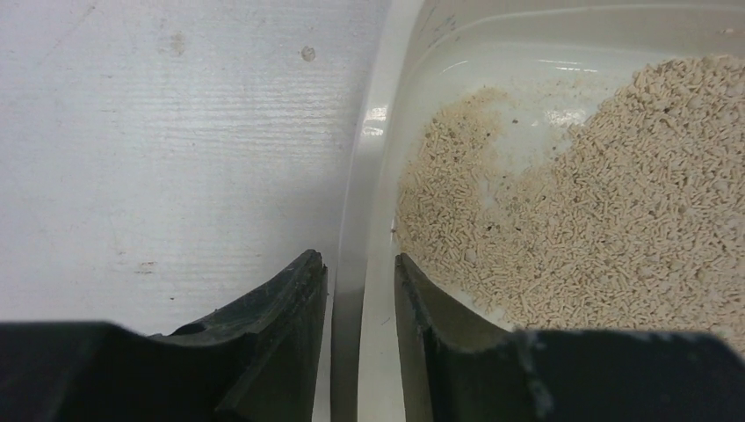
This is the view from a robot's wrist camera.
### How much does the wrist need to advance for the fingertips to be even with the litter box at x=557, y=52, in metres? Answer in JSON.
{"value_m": 0.107}

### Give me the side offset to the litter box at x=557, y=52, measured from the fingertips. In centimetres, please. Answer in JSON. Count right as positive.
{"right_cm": 10.0}

